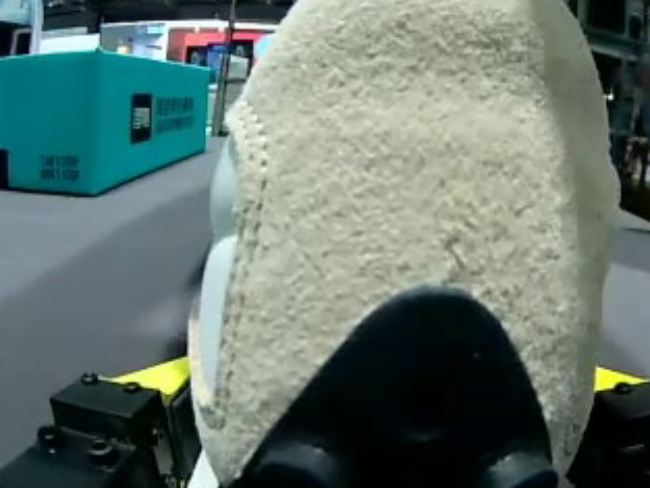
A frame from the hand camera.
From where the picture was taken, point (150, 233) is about 0.31 m away.
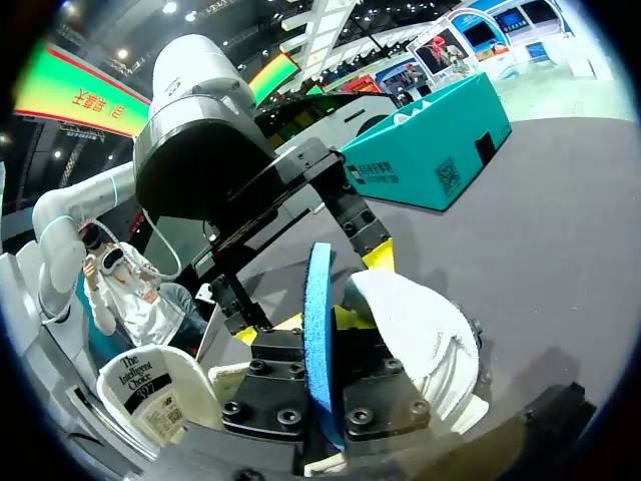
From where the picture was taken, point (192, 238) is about 2.26 m away.
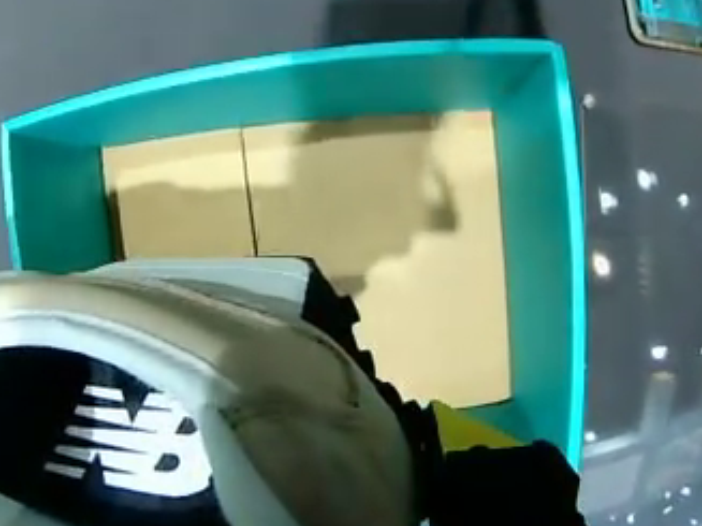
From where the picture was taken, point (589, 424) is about 0.41 m away.
